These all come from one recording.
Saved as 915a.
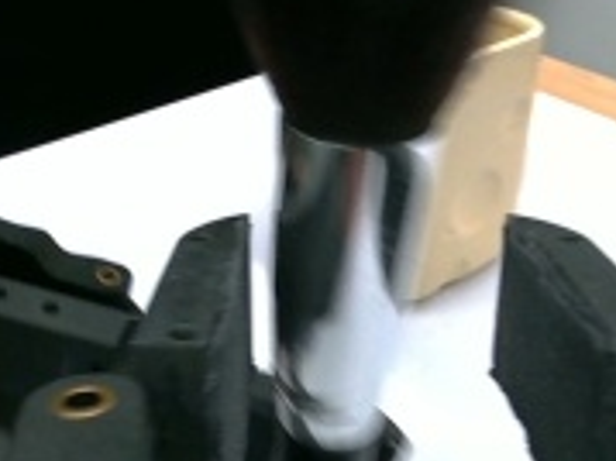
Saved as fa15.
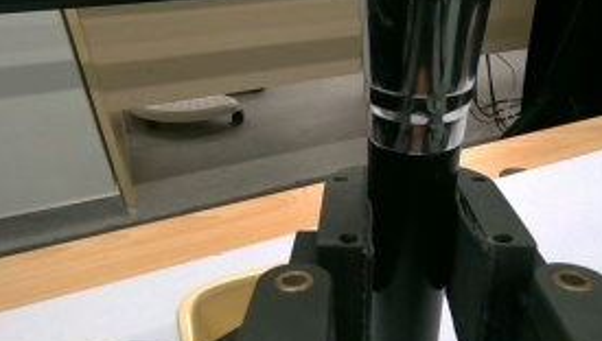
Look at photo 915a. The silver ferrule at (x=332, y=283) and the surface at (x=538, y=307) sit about 30 millimeters from each other.
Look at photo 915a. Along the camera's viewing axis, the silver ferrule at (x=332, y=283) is 104 millimeters out.
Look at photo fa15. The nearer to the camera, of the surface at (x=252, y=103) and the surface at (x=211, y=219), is the surface at (x=211, y=219).
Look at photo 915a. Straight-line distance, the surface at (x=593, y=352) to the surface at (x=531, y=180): 340 millimeters.
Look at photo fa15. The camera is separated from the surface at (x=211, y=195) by 1544 millimeters.
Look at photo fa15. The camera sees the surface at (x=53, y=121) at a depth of 1312 millimeters.
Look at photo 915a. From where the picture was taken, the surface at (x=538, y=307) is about 85 millimeters away.
